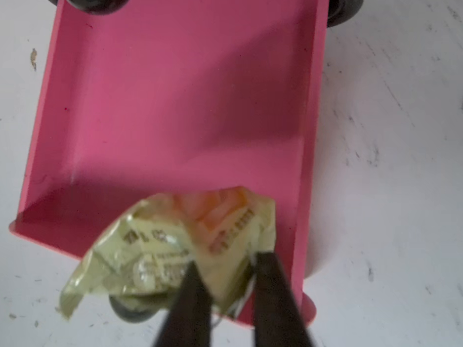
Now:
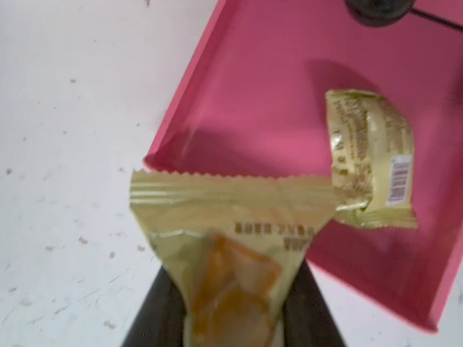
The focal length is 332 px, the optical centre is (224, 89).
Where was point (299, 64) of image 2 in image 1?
[153, 72]
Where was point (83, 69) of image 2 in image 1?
out of view
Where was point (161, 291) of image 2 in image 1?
on the gripper
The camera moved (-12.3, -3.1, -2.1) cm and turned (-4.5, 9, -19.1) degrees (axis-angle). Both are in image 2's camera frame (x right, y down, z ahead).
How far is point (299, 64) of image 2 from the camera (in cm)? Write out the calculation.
In image 1: (153, 72)
Lens distortion: small
With the camera's turn undone = (153, 72) rotated by (4.5, -9, 19.1) degrees = (111, 12)
Parallax in x = 111 - 299 = -188 px
Pixels from centre = 111 - 224 = -113 px
Depth = (focal length * move right - pixels from centre * move ahead) / parallax = (332 * (-12.3) - (-113) * (-2.1)) / (-188) = (-4083.6 - 237.3) / (-188) = -4320.9 / (-188) = 23.0 cm
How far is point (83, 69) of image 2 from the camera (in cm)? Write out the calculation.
In image 1: out of view, so can't triangulate
Depth ~ 26.9 cm
